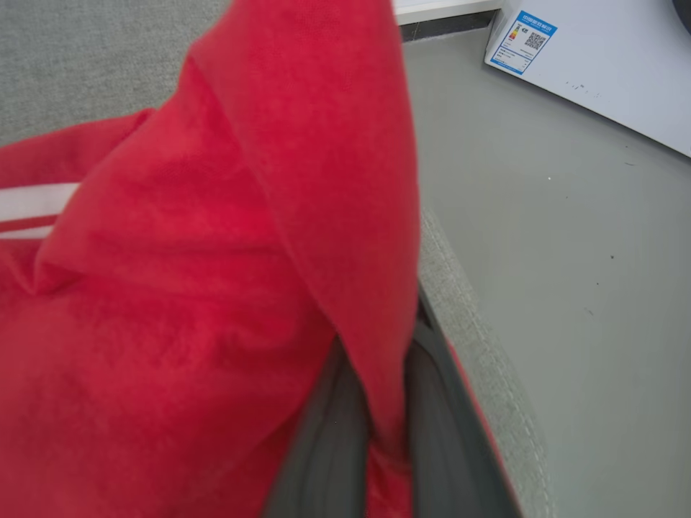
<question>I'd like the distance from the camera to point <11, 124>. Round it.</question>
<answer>~15 cm</answer>
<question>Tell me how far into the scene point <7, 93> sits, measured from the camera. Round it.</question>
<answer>~15 cm</answer>
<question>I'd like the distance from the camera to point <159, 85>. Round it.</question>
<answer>~17 cm</answer>
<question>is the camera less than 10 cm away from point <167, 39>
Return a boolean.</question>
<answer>false</answer>
